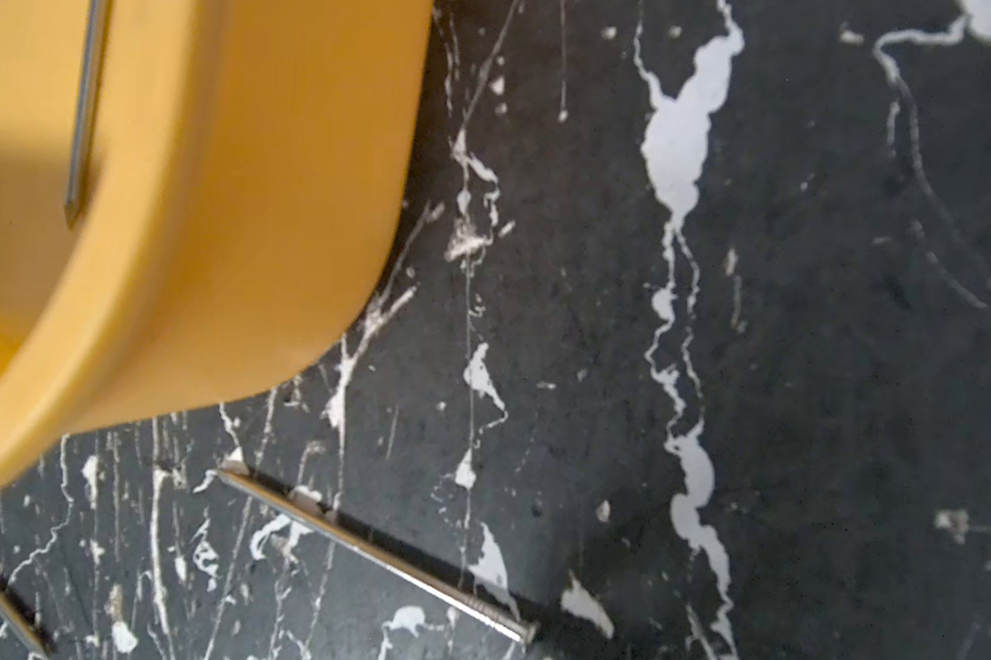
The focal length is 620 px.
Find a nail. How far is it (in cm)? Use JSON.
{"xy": [487, 613], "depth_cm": 11.3}
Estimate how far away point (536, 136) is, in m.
0.111
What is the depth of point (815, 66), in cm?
9.9
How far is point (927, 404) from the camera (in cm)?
9.6
